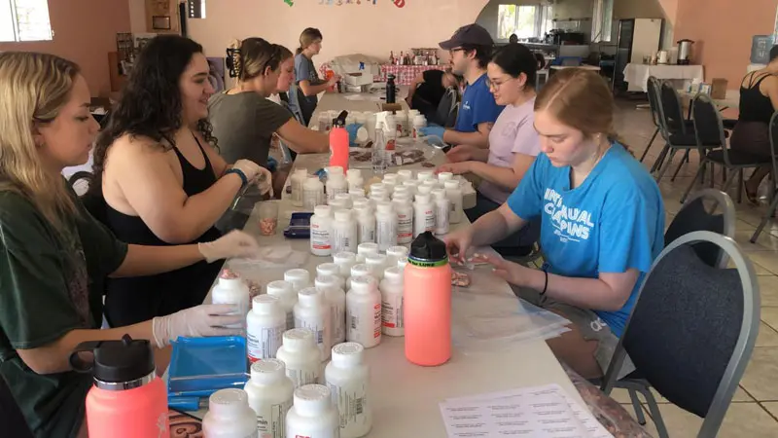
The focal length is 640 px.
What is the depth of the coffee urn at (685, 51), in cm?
921.1
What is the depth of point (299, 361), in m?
0.979
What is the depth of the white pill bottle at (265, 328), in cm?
108.8
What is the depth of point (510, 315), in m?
1.415
